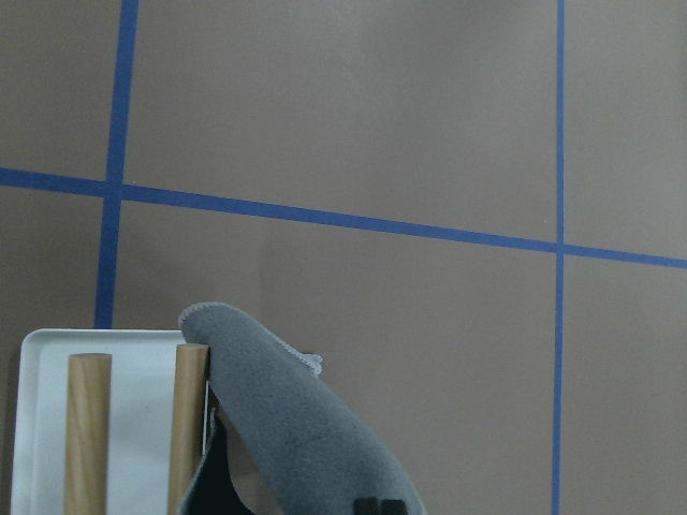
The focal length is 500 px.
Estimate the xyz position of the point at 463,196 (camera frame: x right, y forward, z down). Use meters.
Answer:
(0.106, 0.443, -0.056)

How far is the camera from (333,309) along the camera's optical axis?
1.253 ft

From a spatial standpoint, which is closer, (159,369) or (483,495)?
(159,369)

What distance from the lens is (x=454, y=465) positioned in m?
0.43

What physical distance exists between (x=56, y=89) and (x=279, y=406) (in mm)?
244

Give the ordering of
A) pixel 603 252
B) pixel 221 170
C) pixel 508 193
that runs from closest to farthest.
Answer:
pixel 221 170, pixel 508 193, pixel 603 252

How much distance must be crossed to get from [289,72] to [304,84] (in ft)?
0.05

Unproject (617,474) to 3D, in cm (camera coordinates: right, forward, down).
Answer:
(28.6, 51.9, 22.4)

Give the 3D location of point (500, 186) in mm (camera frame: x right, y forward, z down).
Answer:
(145, 463, -69)

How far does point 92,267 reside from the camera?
0.31m

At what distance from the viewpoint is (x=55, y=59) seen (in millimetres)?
305

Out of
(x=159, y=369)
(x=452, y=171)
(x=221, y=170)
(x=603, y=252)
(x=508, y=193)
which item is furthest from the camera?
(x=603, y=252)

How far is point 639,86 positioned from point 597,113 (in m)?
0.09

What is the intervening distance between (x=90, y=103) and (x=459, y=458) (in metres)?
0.39

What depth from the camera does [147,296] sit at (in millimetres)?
323

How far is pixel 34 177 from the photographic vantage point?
298mm

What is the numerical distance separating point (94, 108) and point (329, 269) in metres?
0.19

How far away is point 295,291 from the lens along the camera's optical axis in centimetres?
36.9

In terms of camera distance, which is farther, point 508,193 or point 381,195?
point 508,193

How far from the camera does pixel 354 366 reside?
1.272ft

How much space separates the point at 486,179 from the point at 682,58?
36.3cm

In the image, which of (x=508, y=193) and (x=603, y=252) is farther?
(x=603, y=252)

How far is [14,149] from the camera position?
294mm
